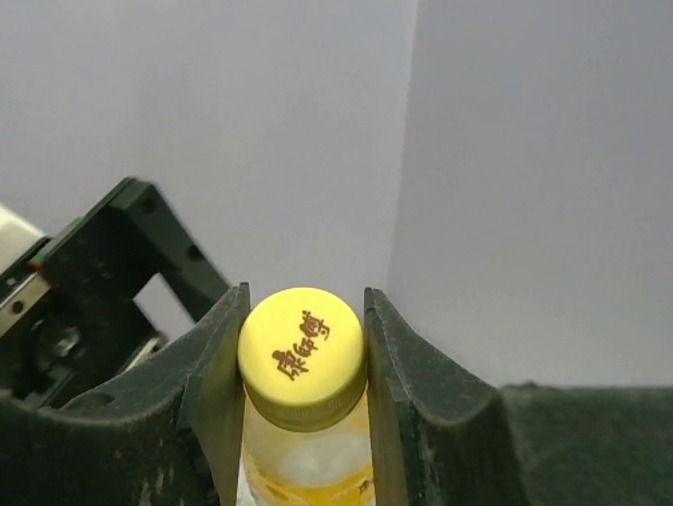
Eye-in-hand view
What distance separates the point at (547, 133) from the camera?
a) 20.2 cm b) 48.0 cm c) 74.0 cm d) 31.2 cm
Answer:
c
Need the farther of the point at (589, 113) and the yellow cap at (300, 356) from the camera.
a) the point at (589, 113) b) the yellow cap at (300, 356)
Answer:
a
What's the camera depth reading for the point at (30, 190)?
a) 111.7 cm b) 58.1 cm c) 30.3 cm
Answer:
b
